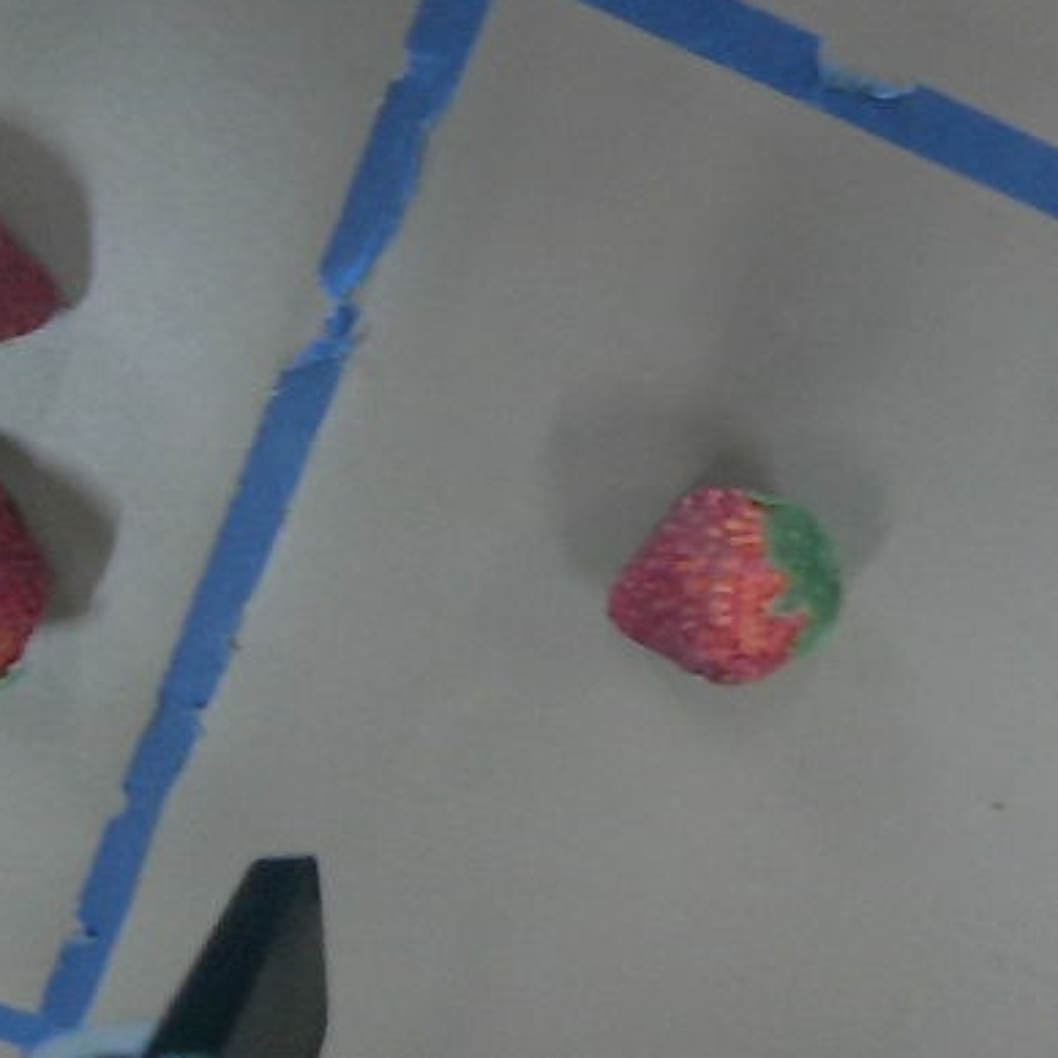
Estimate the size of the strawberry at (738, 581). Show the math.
Physical size ≈ 3.1 cm
Edge pixels: (677, 661), (796, 508)
Size in the image = √((796 − 677)² + (661 − 508)²) = 194 px
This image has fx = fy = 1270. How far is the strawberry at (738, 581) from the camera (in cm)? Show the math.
Depth = focal length × physical size / size in the image = 1270 × 3.1 / 194 = 20.3 cm
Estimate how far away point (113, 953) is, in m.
0.255
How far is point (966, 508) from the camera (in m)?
0.222
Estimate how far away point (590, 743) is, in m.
0.239
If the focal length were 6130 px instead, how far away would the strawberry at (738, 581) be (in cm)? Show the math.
Depth = focal length × physical size / size in the image = 6130 × 3.1 / 194 = 98.0 cm
